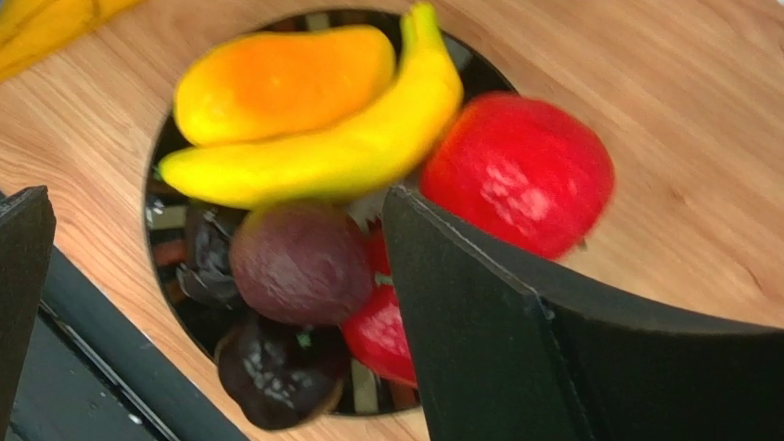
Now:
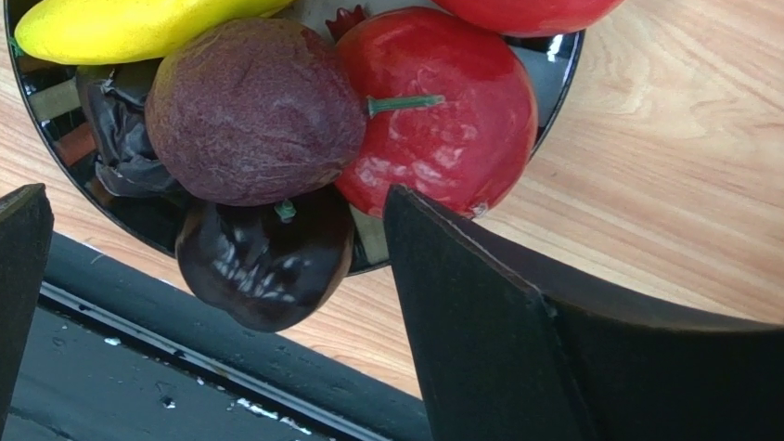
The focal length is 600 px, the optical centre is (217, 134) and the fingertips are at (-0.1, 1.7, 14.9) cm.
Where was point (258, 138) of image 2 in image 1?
[302, 274]
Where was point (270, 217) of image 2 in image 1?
[292, 341]
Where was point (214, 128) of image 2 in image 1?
[277, 260]
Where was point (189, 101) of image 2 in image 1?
[266, 239]
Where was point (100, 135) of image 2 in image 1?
[193, 248]
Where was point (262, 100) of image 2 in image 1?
[311, 252]
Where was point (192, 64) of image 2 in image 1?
[273, 218]
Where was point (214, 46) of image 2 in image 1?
[290, 212]
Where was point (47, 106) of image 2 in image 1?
[158, 219]
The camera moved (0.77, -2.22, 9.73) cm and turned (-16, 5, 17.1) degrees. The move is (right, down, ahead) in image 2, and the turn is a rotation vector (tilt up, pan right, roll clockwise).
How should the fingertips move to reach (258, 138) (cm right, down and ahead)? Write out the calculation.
In image 1: (302, 274)
Lens distortion: small
Corrected for the turn = (302, 274) rotated by (16, -5, -17.1) degrees = (260, 83)
Shift in y = 83 - 138 = -55 px
Pixels from centre = 83 - 134 = -51 px
Depth = (focal length × move down - pixels from centre × move ahead) / shift = (600 × (-2.22) - (-51) × 9.73) / (-55) = (-1332 - (-496.23)) / (-55) = -835.77 / (-55) = 15.2 cm
Right of the camera = (x - centre x) × depth / focal length = (258 - 217) × 15.2 / 600 = 1.0 cm
Down from the camera = (y - centre y) × depth / focal length = (138 - 134) × 15.2 / 600 = 0.1 cm
Offset = (right, down, depth) - fingertips = (1.0, 0.1, 15.2) - (-0.1, 1.7, 14.9) = (1.1, -1.6, 0.3) cm
Between the fingers? maybe
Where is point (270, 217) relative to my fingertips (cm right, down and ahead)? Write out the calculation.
In image 1: (292, 341)
Lens distortion: small
Corrected for the turn = (292, 341) rotated by (16, -5, -17.1) degrees = (267, 146)
Shift in y = 146 - 217 = -71 px
Pixels from centre = 146 - 134 = 12 px
Depth = (focal length × move down - pixels from centre × move ahead) / shift = (600 × (-2.22) - 12 × 9.73) / (-71) = (-1332 - 116.76) / (-71) = -1448.76 / (-71) = 20.4 cm
Right of the camera = (x - centre x) × depth / focal length = (270 - 217) × 20.4 / 600 = 1.8 cm
Down from the camera = (y - centre y) × depth / focal length = (217 - 134) × 20.4 / 600 = 2.8 cm
Offset = (right, down, depth) - fingertips = (1.8, 2.8, 20.4) - (-0.1, 1.7, 14.9) = (1.9, 1.1, 5.5) cm
Between the fingers? no
